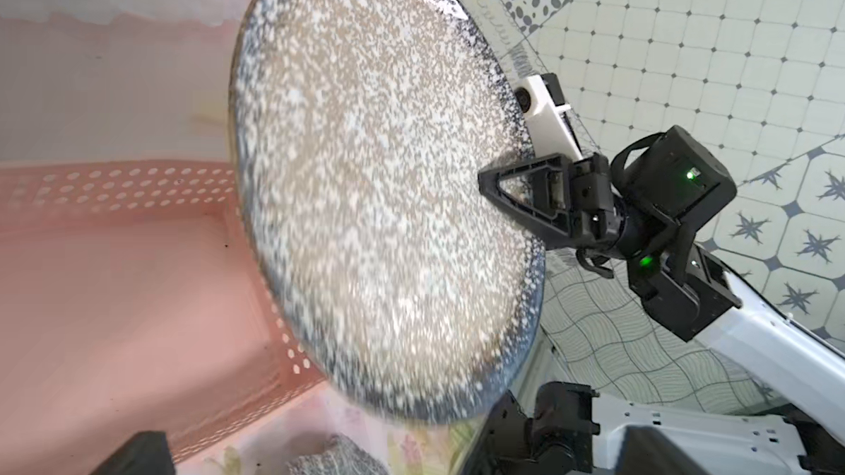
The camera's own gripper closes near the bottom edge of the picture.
1. How much more must the gripper move forward for its fingers to be level with the pink basket located at (58, 311) in centimeters? Number only.
22.1
2. Does the end effector have to travel left to line up with the pink basket located at (58, 311)?
Yes.
